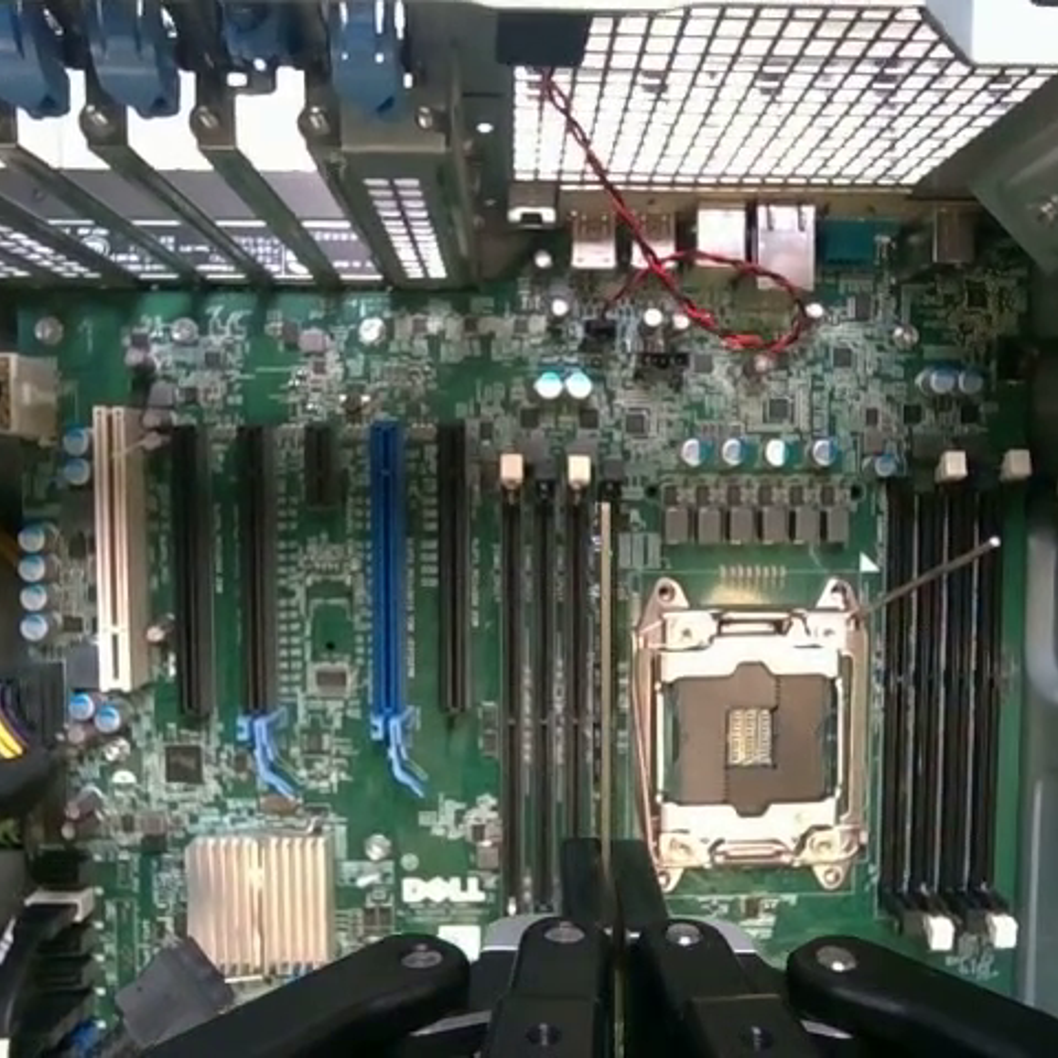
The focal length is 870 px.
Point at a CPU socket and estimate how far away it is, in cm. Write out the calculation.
Location: (754, 739)
Endpoints: (750, 611), (750, 865)
Apparent size = 865 − 611 = 254 px
Physical size ≈ 8.3 cm
Distance = focal length × physical size / apparent size = 870 × 8.3 / 254 = 28.4 cm
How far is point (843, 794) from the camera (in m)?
0.283
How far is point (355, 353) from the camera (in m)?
0.274
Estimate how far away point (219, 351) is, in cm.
27.2
